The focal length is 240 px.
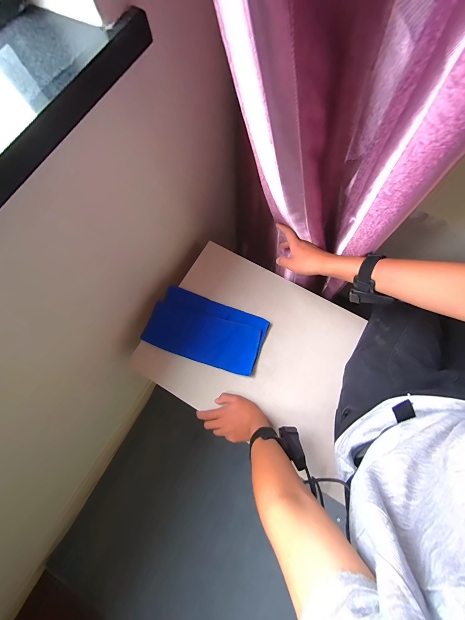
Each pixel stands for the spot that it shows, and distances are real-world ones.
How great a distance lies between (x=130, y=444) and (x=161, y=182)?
1.128 m

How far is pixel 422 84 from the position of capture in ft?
0.578

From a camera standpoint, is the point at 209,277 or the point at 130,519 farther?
the point at 130,519

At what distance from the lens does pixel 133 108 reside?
0.460 m

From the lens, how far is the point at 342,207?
414mm

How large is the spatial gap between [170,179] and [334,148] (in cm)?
35.1

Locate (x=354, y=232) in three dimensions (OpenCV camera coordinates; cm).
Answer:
(18.5, -11.8, 36.8)

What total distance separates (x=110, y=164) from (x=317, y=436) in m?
0.736

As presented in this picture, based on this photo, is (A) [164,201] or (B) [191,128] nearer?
(B) [191,128]

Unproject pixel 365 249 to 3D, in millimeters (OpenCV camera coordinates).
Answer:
(213, -96, 389)

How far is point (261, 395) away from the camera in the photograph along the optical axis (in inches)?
22.80

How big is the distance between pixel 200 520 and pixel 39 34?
1.470 meters

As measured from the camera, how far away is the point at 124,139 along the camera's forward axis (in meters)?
0.484

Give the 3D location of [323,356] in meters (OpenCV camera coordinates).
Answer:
(0.224, 0.115, 0.599)

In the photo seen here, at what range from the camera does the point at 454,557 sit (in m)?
0.157

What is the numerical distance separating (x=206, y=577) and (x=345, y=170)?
140.9 cm

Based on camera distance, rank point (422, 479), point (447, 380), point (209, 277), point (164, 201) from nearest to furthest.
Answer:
point (422, 479) < point (447, 380) < point (164, 201) < point (209, 277)

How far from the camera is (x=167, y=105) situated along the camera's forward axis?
0.460 metres

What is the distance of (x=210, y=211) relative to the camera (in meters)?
0.581

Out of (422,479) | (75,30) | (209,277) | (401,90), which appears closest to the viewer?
(401,90)

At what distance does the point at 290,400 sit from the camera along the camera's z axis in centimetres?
58.0

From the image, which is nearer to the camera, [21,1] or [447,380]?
[21,1]

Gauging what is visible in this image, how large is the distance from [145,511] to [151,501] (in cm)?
3.9
